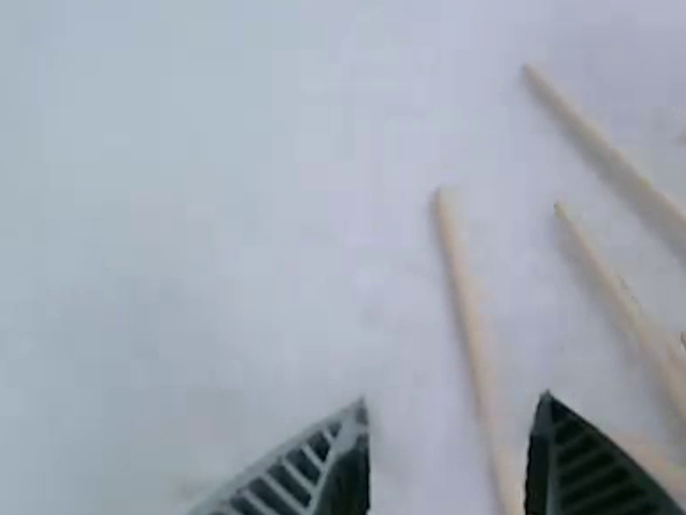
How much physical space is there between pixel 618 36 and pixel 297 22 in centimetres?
8.9

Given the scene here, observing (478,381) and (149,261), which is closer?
(478,381)

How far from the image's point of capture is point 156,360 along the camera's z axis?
20.1cm

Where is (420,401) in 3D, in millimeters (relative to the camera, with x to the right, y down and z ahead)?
(18, 33, 182)

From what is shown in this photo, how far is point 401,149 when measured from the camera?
20.8cm

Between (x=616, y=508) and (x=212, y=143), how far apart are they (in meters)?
0.149

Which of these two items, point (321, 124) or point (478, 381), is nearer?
point (478, 381)

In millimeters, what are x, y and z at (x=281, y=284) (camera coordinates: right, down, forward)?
(-15, 7, 201)

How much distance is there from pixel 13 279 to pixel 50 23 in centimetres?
8.4

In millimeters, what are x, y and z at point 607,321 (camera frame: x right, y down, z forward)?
(60, 15, 178)

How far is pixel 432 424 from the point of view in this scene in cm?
17.9

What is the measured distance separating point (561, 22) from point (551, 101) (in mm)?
25

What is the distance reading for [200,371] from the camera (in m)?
0.197

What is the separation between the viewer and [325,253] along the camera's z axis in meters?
0.201

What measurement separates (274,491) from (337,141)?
0.400ft

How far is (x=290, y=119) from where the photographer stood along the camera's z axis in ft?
0.720

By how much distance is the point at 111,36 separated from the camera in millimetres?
245

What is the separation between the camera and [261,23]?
23.4 centimetres

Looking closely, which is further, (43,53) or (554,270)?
(43,53)

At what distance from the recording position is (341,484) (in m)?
0.115

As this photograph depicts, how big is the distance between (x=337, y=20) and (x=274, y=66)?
0.022 metres
